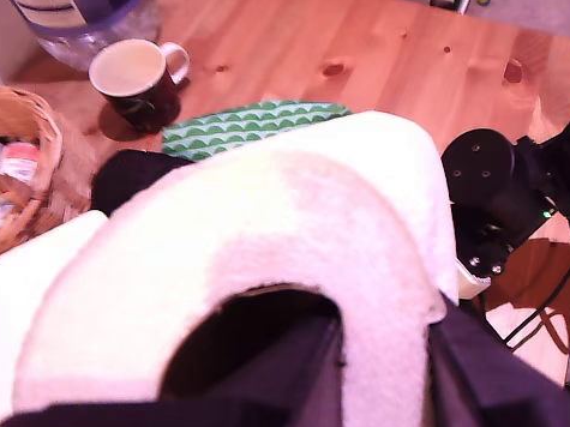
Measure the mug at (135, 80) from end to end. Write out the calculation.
Physical span ≈ 9.5 cm
Endpoints: (128, 121), (144, 40)
Span in pixels = √((144 − 128)² + (121 − 40)²) = 83 px
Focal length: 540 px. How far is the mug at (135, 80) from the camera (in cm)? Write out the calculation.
Distance from the camera = focal length × physical span / span in pixels = 540 × 9.5 / 83 = 61.8 cm
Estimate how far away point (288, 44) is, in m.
0.726
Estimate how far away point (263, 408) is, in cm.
6.5
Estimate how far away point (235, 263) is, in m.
0.097
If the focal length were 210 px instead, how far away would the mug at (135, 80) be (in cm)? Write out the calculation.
Distance from the camera = focal length × physical span / span in pixels = 210 × 9.5 / 83 = 24.0 cm
